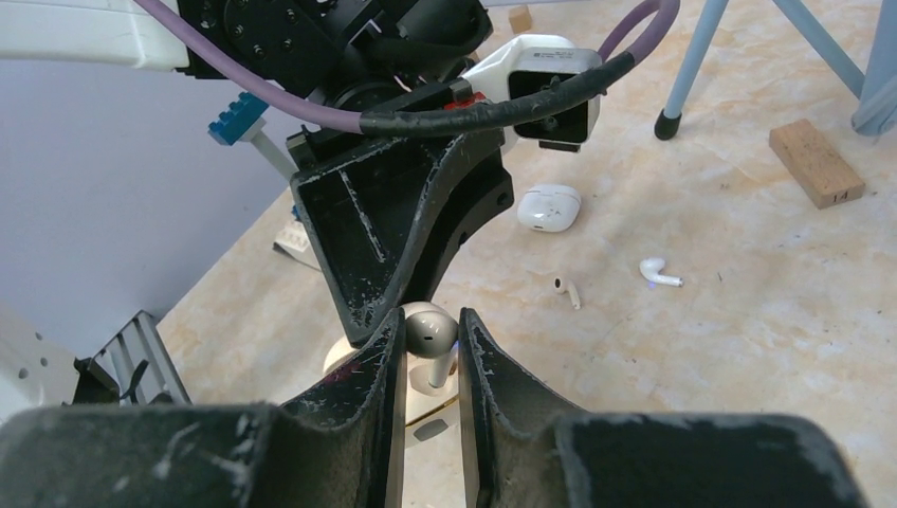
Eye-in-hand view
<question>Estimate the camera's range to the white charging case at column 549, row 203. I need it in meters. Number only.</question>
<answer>0.397</answer>
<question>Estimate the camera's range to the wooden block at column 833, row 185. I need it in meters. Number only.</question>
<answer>0.303</answer>
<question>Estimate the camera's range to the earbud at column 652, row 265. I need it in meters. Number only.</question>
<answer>0.335</answer>
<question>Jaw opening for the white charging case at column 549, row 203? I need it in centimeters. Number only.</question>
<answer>5.2</answer>
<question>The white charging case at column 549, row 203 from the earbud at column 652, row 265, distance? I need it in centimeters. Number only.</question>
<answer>10.2</answer>
